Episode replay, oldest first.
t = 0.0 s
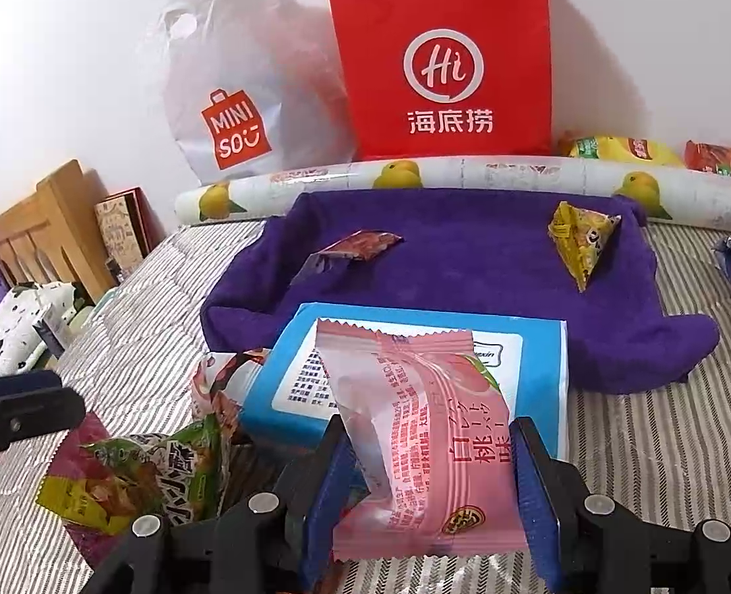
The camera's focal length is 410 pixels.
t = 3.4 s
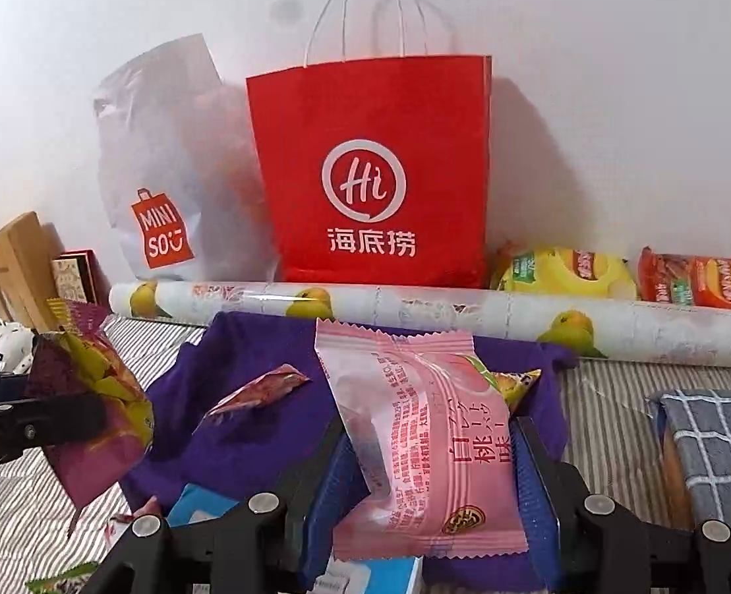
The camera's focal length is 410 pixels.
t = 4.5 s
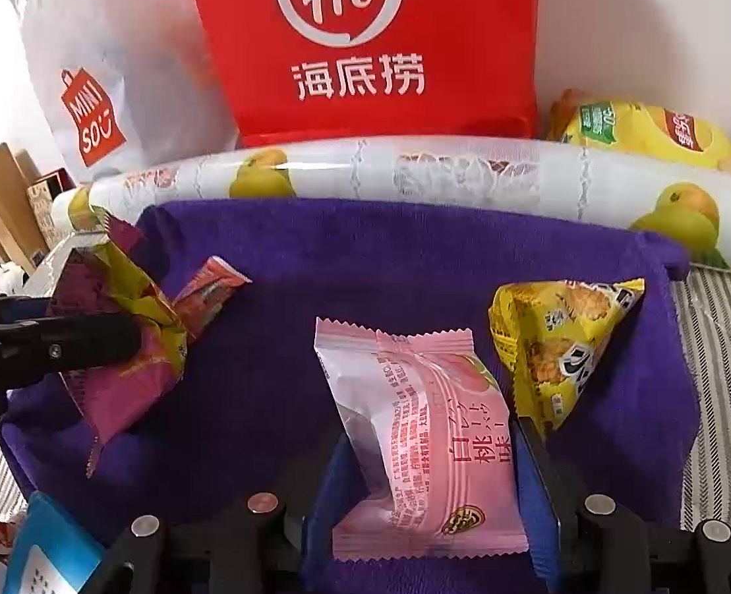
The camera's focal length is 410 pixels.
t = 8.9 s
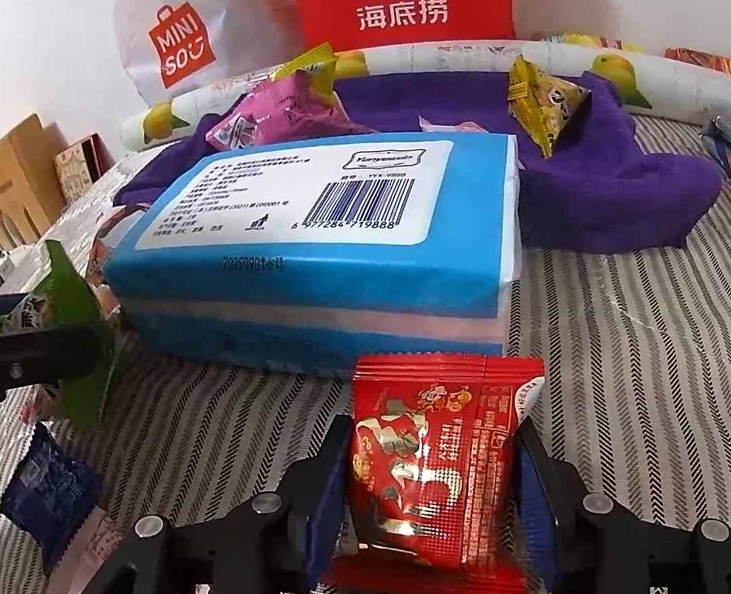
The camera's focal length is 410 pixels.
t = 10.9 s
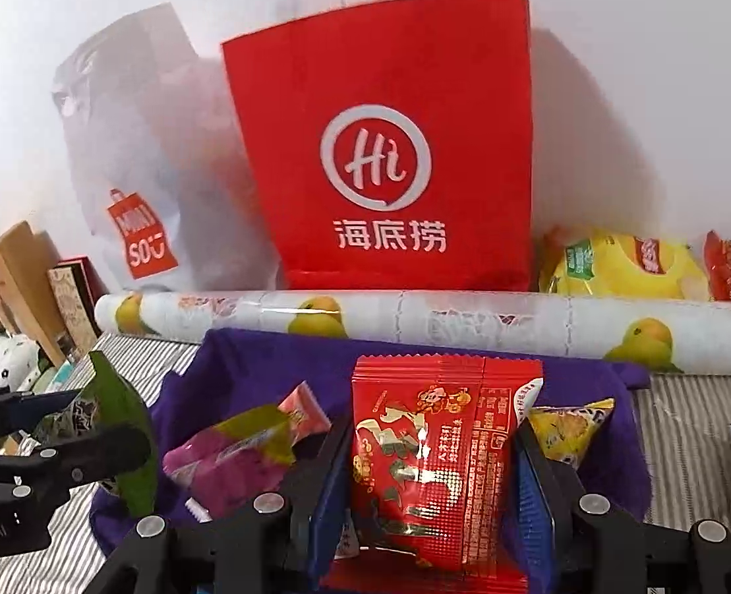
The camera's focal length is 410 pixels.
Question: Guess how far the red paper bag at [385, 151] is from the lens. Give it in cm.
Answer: around 27.8cm

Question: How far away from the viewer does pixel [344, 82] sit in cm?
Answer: around 25.5cm

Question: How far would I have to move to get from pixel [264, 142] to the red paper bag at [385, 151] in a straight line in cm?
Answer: around 10.2cm

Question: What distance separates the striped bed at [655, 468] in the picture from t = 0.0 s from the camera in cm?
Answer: around 16.5cm

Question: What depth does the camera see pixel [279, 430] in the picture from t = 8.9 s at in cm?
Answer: around 13.6cm

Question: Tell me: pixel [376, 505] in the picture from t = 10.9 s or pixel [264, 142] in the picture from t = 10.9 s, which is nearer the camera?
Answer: pixel [376, 505] in the picture from t = 10.9 s

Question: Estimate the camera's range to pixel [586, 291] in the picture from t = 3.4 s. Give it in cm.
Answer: around 38.3cm

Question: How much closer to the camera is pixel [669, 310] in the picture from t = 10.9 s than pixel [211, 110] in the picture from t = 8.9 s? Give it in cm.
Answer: 17.0cm

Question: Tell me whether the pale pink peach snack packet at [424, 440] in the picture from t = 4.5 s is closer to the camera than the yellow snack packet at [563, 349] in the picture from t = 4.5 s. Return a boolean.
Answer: true

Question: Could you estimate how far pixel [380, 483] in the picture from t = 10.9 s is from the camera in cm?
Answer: around 9.4cm

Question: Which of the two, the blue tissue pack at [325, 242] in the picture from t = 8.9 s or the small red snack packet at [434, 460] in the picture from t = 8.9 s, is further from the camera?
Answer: the blue tissue pack

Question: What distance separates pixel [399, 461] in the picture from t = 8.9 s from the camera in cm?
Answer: around 9.3cm

